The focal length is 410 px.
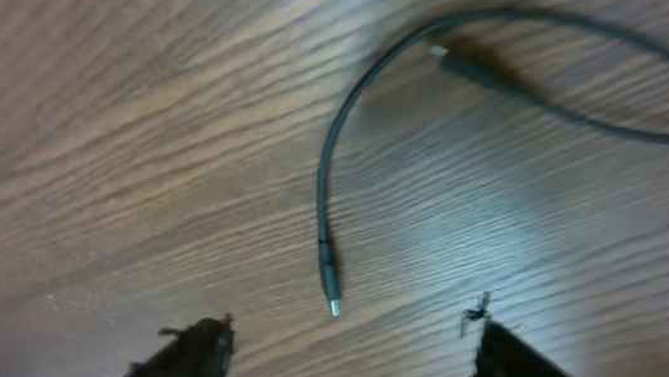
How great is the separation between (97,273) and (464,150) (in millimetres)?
247

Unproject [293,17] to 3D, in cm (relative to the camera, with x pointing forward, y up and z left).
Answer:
(18.0, 7.4, 1.7)

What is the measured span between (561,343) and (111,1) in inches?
11.48

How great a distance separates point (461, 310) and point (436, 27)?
15.2 cm

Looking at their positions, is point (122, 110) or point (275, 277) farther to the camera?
point (275, 277)

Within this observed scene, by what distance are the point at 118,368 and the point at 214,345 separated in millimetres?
301

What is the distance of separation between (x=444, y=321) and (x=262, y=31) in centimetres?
18.3

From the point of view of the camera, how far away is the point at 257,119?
205 mm

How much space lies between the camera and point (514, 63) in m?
0.168

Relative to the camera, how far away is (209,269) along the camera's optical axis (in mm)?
257

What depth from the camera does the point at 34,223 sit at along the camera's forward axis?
0.272 m

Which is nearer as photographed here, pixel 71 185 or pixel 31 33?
pixel 31 33

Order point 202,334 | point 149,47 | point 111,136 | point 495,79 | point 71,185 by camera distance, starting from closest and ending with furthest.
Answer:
point 202,334
point 495,79
point 149,47
point 111,136
point 71,185

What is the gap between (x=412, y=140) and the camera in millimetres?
192

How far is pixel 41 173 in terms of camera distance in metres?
0.251

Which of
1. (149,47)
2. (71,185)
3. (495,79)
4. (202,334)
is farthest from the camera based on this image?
(71,185)

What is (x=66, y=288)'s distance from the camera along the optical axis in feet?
0.967

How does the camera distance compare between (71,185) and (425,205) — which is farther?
(71,185)

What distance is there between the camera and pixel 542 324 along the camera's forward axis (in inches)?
8.79

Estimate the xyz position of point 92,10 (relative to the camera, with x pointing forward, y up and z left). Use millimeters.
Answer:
(199, 83, 113)

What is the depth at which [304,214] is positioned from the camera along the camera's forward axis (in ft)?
0.736

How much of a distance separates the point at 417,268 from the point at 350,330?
65 mm

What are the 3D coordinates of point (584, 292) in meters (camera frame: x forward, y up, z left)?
(0.208, -0.055, -0.132)
